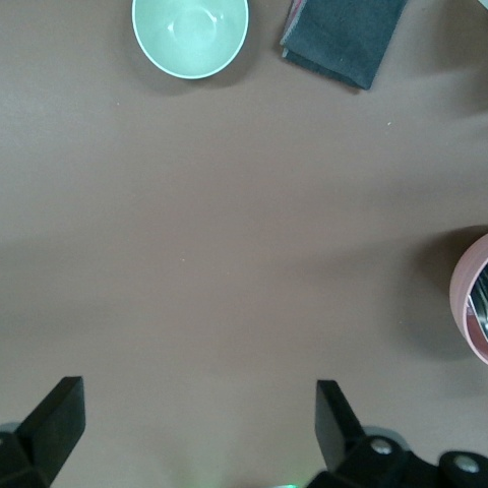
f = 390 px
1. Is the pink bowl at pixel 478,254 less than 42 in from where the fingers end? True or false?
true
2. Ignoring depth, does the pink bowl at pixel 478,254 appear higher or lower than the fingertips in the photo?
higher
